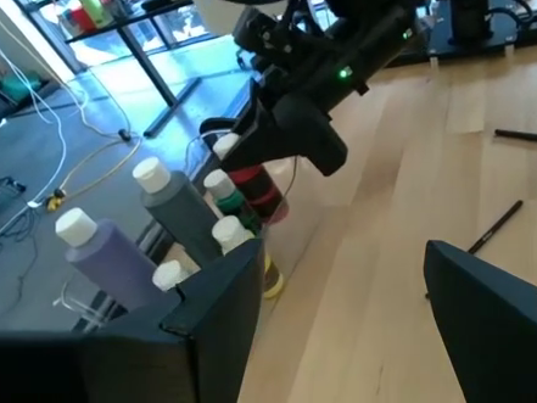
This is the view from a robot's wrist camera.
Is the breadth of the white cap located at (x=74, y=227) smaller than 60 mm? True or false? True
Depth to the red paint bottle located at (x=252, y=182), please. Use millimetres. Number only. 418
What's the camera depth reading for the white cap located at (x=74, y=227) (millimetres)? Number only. 337
